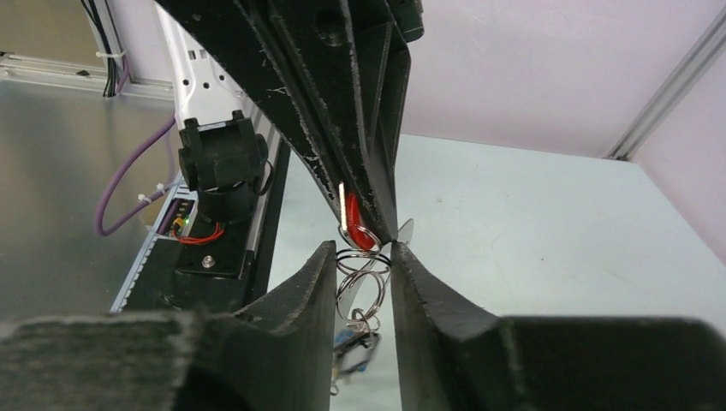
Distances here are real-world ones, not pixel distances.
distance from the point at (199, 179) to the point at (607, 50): 71.7 centimeters
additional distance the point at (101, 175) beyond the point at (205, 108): 14.1 centimeters
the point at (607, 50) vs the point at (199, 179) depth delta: 28.0 centimeters
